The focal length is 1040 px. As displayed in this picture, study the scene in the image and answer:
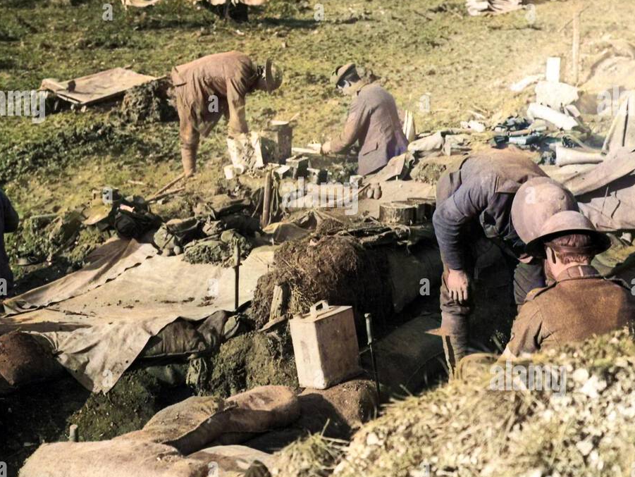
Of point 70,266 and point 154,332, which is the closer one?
point 154,332

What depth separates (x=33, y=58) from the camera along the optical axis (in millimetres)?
14798

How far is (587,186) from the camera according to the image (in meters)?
8.10

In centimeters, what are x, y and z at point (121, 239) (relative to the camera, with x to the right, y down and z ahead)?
(-168, 1, 889)

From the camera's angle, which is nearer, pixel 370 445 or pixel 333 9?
pixel 370 445

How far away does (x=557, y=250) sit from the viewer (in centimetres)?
518

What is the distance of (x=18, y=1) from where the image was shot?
16367mm

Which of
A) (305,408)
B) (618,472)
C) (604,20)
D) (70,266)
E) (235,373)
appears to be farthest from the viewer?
(604,20)

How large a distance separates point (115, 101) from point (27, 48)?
2.46 m

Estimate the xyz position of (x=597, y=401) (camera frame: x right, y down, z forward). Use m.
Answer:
(1.16, 0.67, 4.31)

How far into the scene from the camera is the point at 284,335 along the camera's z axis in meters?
7.01

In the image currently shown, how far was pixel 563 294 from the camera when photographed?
4.92 meters

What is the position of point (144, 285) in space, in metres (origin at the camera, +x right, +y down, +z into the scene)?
(-1.38, 0.37, 8.29)

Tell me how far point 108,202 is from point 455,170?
3.64 meters

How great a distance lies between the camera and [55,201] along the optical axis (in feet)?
38.2

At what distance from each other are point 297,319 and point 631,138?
408 centimetres

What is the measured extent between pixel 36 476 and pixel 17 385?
1447mm

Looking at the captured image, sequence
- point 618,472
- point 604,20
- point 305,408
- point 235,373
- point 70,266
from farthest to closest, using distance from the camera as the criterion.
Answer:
point 604,20 > point 70,266 > point 235,373 > point 305,408 > point 618,472

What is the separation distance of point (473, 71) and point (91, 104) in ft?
16.8

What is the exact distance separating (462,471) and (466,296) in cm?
256

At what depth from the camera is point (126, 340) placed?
716cm

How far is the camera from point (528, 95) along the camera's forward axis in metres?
12.7

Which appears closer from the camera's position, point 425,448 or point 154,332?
point 425,448
